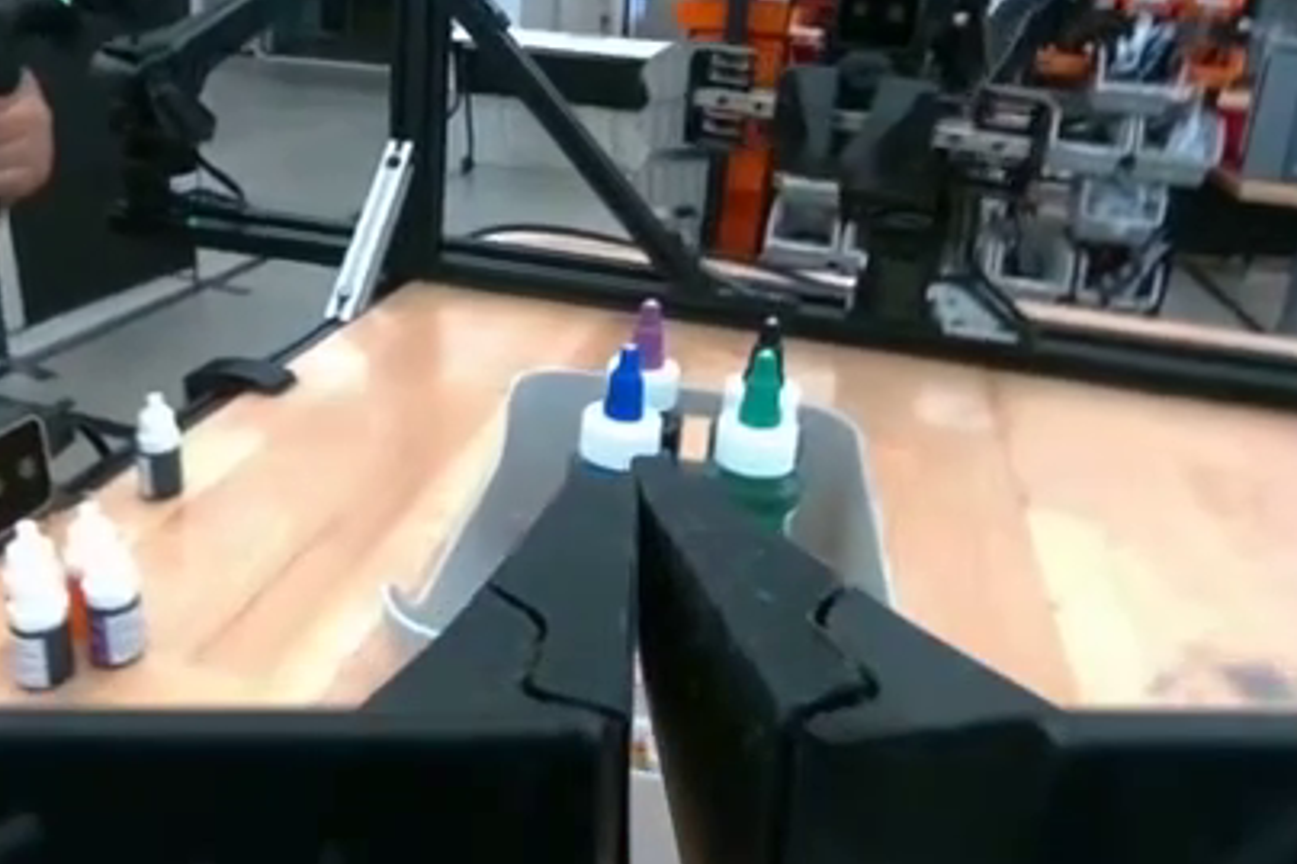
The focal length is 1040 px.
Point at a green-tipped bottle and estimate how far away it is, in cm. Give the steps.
Pixel: (756, 428)
Endpoints: (717, 441), (797, 441)
Size in pixels = 797 - 717 = 80 px
Actual size: about 2.7 cm
Depth = focal length * actual size / size in pixels = 1040 * 2.7 / 80 = 35.1 cm
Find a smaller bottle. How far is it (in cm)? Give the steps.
Pixel: (155, 419)
Endpoints: (154, 393), (162, 499)
Size in pixels = sqrt((162 - 154)^2 + (499 - 393)^2) = 106 px
Actual size: about 4.8 cm
Depth = focal length * actual size / size in pixels = 1040 * 4.8 / 106 = 47.1 cm
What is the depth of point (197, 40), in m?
0.820
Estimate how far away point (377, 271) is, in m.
0.756
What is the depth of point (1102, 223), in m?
2.045
